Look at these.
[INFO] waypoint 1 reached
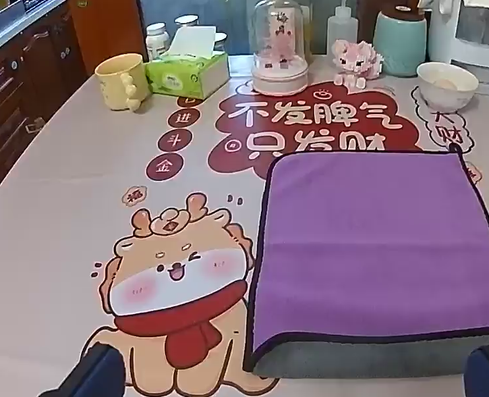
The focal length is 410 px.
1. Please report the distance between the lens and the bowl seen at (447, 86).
About 0.643 metres.
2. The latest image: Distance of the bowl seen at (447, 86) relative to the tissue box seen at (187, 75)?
About 0.468 metres.
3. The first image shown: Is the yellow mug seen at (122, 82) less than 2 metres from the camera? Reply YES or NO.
YES.
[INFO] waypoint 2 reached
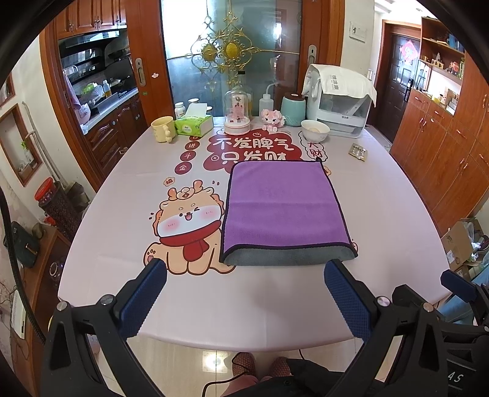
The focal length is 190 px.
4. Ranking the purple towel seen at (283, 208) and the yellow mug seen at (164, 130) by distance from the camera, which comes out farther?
The yellow mug.
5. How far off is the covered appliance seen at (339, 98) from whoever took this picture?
About 0.574 metres.
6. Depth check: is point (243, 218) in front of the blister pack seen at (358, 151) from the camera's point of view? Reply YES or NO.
YES.
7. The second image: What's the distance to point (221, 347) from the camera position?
About 0.258 metres.
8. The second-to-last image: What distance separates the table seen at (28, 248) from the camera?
About 0.501 metres.
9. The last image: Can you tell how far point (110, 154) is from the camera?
About 1.331 metres.
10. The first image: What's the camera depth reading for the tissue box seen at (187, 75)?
About 0.707 metres.
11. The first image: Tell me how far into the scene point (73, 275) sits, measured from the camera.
About 0.458 metres.
